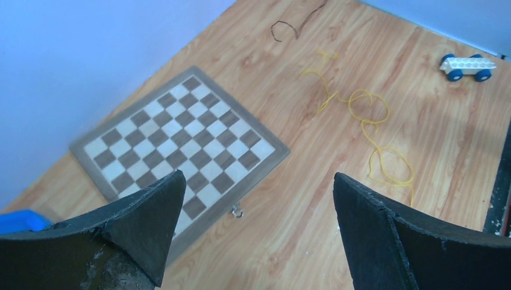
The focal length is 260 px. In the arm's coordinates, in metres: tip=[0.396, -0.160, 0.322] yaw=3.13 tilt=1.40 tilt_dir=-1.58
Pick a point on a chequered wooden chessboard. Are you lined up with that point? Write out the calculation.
Chequered wooden chessboard: at (188, 131)
Spot straight below the gripper: (262, 251)
Offset right in the image ≈ -0.137 m
Offset up in the image ≈ 0.204 m
Image right, in the arm's axes = (cos(yaw), sin(yaw)) = (cos(3.13), sin(3.13)) = (-1.000, 0.012)
Image up, in the arm's axes = (-sin(yaw), cos(yaw)) = (-0.012, -1.000)
Move = offset right × image right + offset up × image up = -0.137 × (-1.000, 0.012) + 0.204 × (-0.012, -1.000) = (0.135, -0.206) m
Goal = tip + move = (0.396, -0.160) + (0.135, -0.206) = (0.531, -0.366) m
Length of the move = √(0.135² + (-0.206)²) = 0.246 m
Lined up (within 0.02 m)? 0.246 ≥ 0.02, so no
